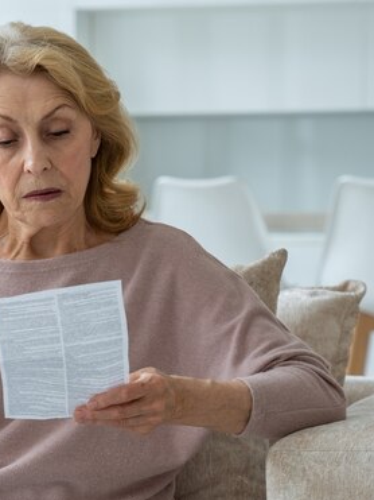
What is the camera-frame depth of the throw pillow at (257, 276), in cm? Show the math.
Opposite edges: (274, 250), (274, 313)
True size across the line of sight ~ 9.3 cm
Size in the image = 313 - 250 = 63 px
Focal length ~ 1430 px
Distance from the camera = focal length * true size / size in the image = 1430 * 9.3 / 63 = 211.1 cm
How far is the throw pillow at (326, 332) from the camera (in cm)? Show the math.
Opposite edges: (343, 281), (343, 384)
True size across the line of sight ~ 15.4 cm
Size in the image = 384 - 281 = 103 px
Distance from the camera = focal length * true size / size in the image = 1430 * 15.4 / 103 = 213.8 cm
